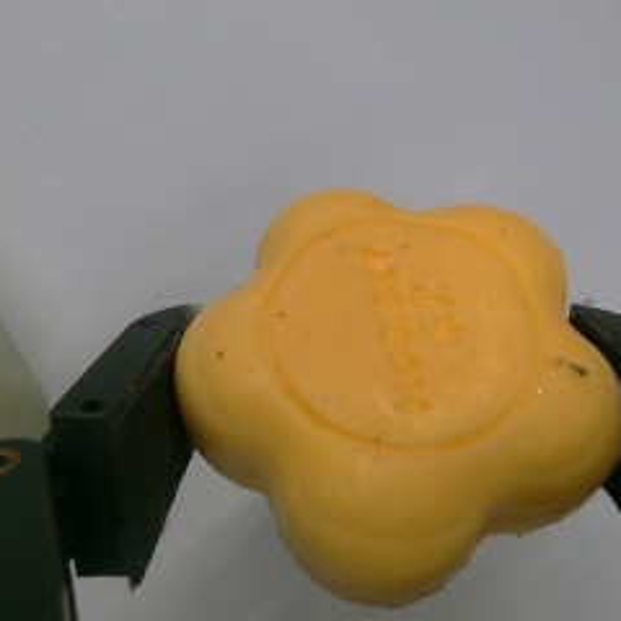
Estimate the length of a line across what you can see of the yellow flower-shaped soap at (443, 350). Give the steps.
True size ≈ 5.5 cm
Edges: (229, 476), (562, 281)
Apparent size = √((562 − 229)² + (476 − 281)²) = 386 px
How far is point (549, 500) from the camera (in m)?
0.069
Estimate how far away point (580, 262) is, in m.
0.191
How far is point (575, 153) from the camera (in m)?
0.214
